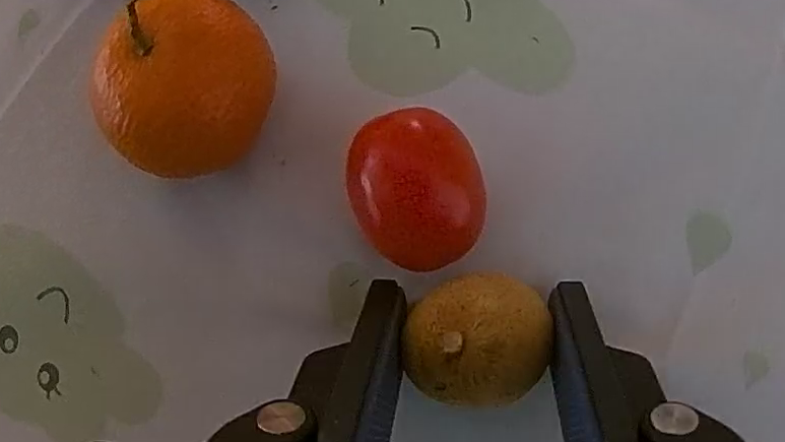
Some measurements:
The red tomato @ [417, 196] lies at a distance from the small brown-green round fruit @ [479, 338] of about 1.1 in.
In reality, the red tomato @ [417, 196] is 1.0 in wide.
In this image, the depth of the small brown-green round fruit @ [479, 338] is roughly 4.1 in.
